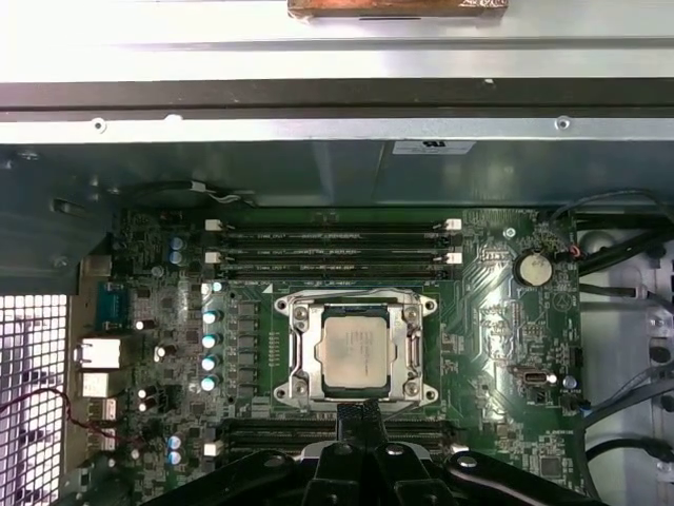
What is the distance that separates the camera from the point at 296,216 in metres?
0.272

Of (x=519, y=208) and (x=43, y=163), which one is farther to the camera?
(x=519, y=208)

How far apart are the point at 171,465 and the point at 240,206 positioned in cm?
17.0

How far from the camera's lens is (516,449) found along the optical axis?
25.8 centimetres

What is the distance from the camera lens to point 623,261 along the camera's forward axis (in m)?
0.283

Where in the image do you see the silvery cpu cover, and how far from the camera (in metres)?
(297, 353), 0.260 metres

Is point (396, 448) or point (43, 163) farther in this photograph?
point (43, 163)

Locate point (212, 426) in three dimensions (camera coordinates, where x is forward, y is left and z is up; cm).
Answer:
(25.4, 7.5, -10.3)

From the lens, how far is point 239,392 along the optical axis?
25.7cm

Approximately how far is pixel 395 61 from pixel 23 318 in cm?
27.9

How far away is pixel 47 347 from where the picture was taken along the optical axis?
218 millimetres

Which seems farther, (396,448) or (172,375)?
(172,375)

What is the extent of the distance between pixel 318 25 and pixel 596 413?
0.309 m

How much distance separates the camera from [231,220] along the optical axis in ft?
0.887

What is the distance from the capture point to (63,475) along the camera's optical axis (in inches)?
9.03

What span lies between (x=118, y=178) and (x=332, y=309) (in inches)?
5.49

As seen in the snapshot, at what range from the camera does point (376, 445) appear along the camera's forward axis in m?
0.122

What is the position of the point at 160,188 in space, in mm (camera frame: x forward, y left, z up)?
(215, 90, 36)
